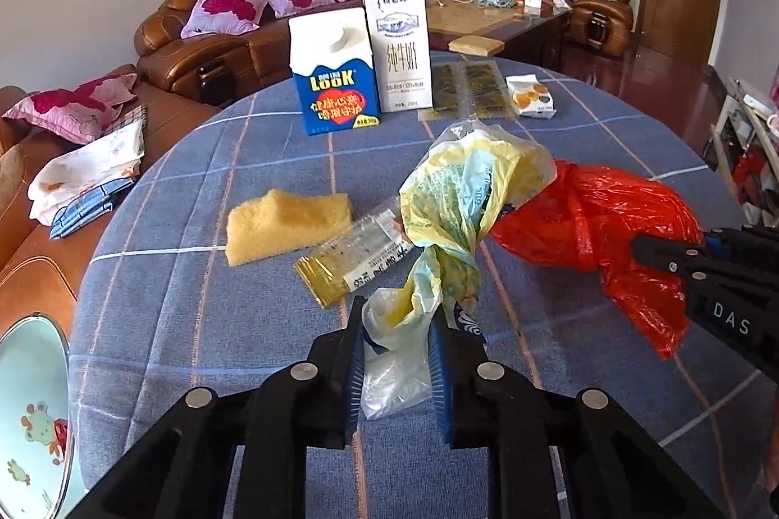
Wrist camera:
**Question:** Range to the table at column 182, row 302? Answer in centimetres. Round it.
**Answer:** About 19 cm.

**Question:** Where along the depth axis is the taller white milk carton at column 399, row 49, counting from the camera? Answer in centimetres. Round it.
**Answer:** About 29 cm.

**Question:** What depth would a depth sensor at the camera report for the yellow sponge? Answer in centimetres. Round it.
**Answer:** About 20 cm.

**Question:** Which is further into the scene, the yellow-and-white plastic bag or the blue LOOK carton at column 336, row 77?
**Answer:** The blue LOOK carton.

